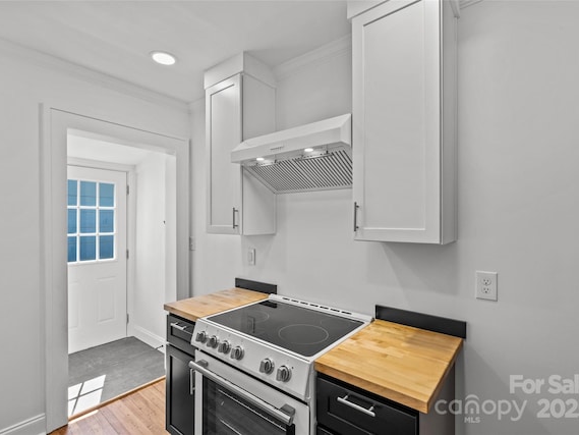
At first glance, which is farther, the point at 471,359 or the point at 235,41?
the point at 235,41

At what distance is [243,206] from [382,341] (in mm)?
1145

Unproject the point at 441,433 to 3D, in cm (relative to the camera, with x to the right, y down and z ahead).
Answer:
(61, 87, 118)

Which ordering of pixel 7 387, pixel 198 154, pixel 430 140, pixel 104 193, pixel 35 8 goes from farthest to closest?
pixel 104 193 > pixel 198 154 > pixel 7 387 > pixel 35 8 > pixel 430 140

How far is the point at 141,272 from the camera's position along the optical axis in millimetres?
3581

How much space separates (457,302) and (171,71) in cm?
235

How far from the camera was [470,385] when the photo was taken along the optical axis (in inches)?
53.5

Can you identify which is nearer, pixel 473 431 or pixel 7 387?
pixel 473 431

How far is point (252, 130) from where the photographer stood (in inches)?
77.5

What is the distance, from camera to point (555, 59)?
118 cm

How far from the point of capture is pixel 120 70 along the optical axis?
2.13 metres

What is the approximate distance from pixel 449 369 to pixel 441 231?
54 cm

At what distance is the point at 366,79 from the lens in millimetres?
1369

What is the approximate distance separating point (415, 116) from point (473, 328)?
100cm

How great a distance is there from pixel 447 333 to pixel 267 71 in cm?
195

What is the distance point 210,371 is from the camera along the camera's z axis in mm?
1521

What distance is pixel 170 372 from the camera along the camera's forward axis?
1913mm

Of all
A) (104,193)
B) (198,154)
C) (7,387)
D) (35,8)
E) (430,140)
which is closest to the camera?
(430,140)

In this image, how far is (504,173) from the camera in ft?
4.22

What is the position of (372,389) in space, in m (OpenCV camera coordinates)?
(0.29, 0.59, 1.01)

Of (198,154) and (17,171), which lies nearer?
(17,171)

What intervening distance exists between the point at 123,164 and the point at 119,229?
815 millimetres

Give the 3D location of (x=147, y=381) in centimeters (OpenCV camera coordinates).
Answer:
(-130, 149, 266)
